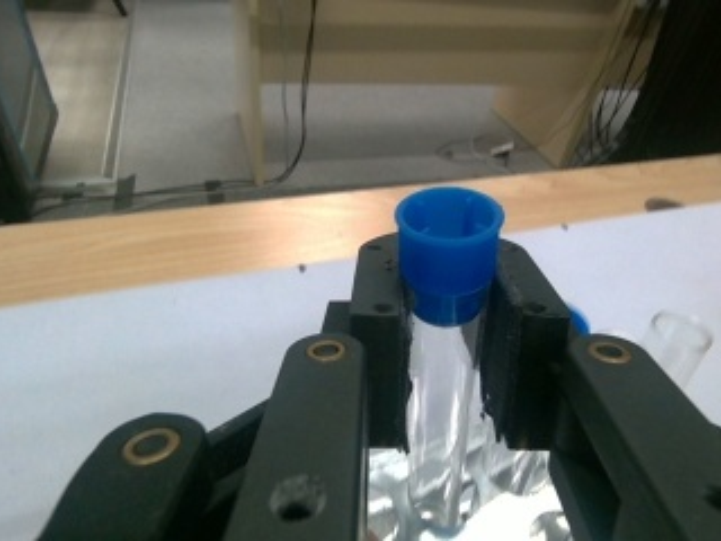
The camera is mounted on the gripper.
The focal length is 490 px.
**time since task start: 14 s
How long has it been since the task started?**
It has been 14 seconds since the task started.

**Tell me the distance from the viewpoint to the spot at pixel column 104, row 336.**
Relative to the camera, the spot at pixel column 104, row 336 sits at a depth of 0.25 metres.

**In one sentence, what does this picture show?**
My black gripper is holding a clear tube with a blue cap above a white-covered table, with other clear tubes nearby.

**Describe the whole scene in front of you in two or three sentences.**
I'm at a wooden table with a white covering, and my black jaws are closed around a clear tube topped with a blue cap. More clear tubes and some shiny material are visible below and beside the gripper. Beyond the table there is a grey floor with cables and pale wooden furniture.

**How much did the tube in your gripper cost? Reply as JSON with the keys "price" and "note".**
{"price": null, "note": "The photo doesn't show what the tube cost, so I can't tell."}

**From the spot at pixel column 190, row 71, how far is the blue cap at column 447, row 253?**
The direct distance between the spot at pixel column 190, row 71 and the blue cap at column 447, row 253 works out to 2.55 metres.

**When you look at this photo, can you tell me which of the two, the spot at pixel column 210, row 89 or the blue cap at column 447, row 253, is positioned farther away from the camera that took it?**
In terms of distance to the camera, between the spot at pixel column 210, row 89 and the blue cap at column 447, row 253 the larger belongs to the spot at pixel column 210, row 89.

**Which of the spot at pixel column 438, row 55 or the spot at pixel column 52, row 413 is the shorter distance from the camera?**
Between the spot at pixel column 438, row 55 and the spot at pixel column 52, row 413, the one that comes first in depth is the spot at pixel column 52, row 413.

